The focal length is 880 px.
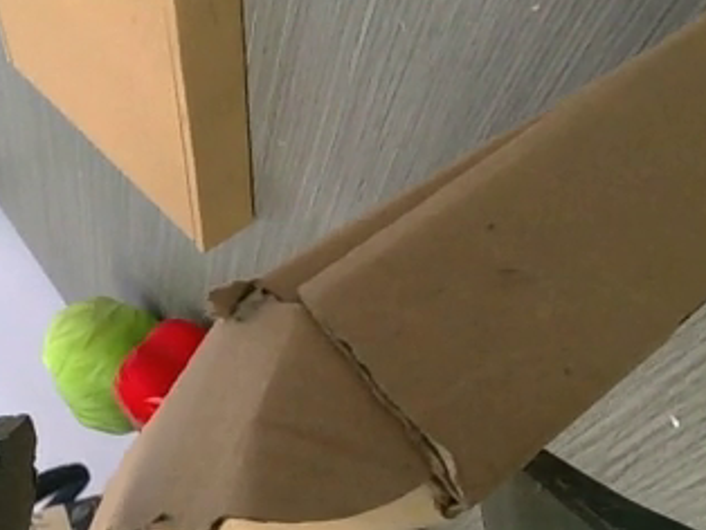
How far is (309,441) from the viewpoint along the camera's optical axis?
112 millimetres

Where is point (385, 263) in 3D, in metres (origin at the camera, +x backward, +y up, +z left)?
(-0.118, 0.000, -0.004)

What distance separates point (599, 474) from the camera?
0.299 meters

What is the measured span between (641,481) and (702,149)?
174mm

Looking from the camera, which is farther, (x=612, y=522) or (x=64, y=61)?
(x=64, y=61)

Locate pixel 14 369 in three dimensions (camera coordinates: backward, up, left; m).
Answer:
(-0.871, -0.107, 0.348)

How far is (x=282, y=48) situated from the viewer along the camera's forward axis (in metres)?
0.332

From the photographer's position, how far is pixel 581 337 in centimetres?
12.1

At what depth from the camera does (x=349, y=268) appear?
11.8 cm

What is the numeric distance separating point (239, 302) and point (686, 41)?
79 millimetres

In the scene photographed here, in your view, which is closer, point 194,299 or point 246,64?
point 246,64

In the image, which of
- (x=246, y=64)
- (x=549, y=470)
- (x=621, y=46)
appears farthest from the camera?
(x=246, y=64)

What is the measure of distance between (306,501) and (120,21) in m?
0.294

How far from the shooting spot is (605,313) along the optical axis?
0.123 metres

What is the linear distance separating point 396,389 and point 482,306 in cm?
1.7

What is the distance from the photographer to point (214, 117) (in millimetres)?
361

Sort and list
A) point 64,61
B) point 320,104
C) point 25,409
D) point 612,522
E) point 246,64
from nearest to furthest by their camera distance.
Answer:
point 612,522 → point 320,104 → point 246,64 → point 64,61 → point 25,409

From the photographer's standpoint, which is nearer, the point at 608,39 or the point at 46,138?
the point at 608,39

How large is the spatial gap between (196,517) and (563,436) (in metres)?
0.210

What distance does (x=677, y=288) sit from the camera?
0.127m

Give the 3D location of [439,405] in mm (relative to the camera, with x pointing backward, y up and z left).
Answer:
(-113, -18, -11)

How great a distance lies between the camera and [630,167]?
13.2 centimetres

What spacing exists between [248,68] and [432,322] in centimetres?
26.2
